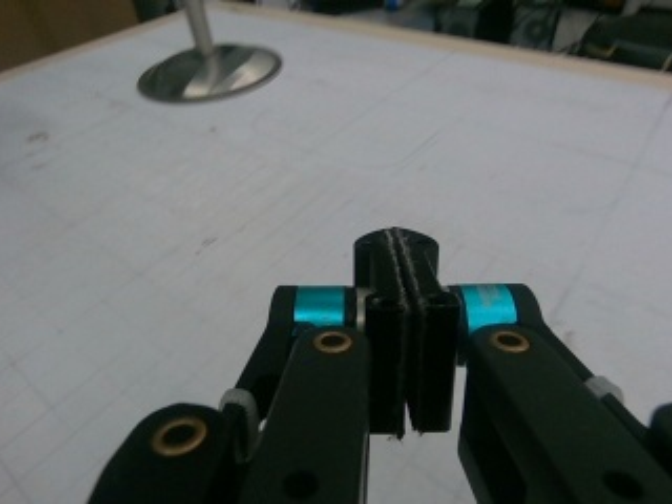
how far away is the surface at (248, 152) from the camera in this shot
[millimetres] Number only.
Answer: 348
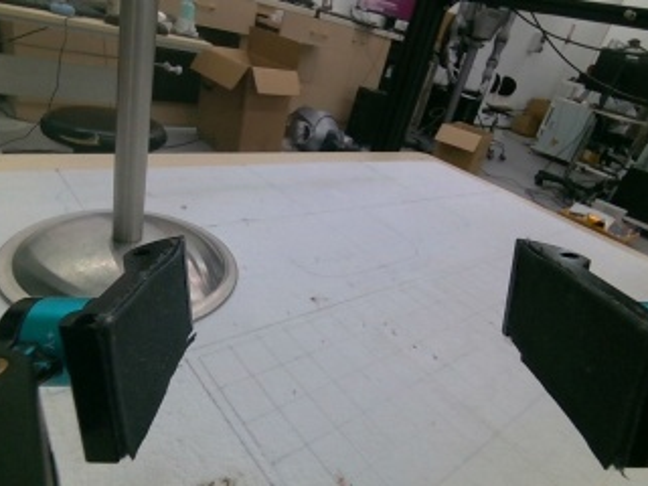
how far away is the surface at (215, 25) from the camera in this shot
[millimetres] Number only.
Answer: 2535
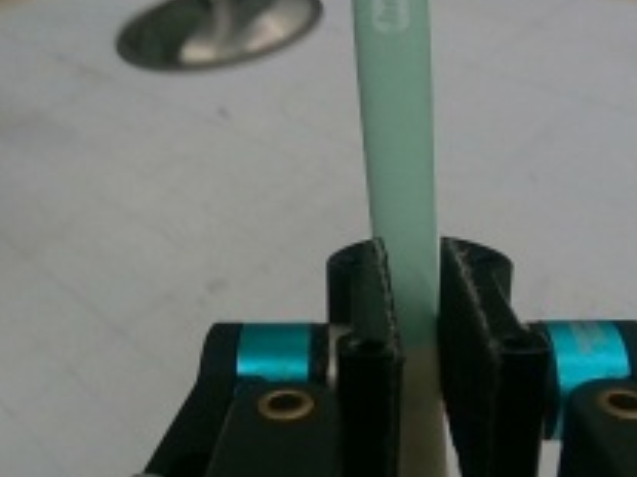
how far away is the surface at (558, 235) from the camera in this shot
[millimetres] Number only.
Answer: 273
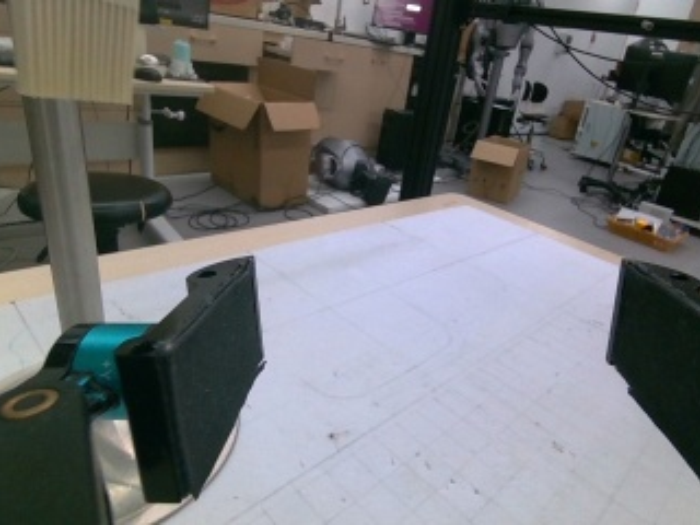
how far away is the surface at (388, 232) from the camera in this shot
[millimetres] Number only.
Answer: 600
